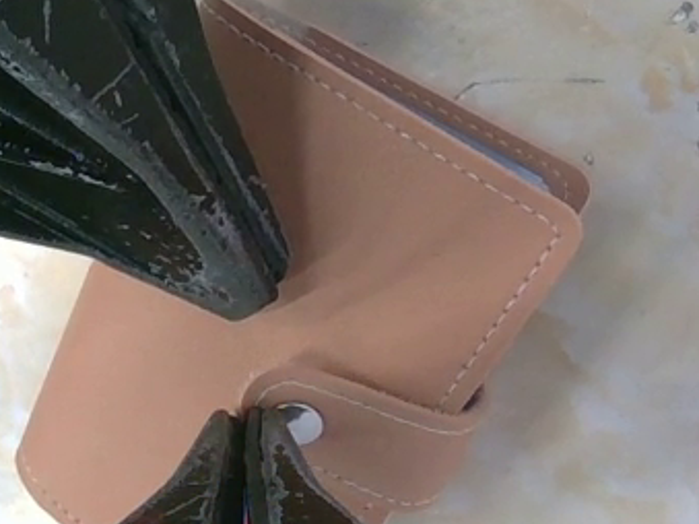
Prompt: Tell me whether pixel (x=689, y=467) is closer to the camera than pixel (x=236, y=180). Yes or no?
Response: No

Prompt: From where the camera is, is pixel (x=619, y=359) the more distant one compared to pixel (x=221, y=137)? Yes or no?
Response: Yes

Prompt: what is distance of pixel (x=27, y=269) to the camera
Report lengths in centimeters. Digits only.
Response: 19.5

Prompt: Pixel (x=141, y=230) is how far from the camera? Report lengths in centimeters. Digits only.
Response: 12.6

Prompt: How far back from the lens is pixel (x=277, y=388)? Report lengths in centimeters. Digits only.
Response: 14.6

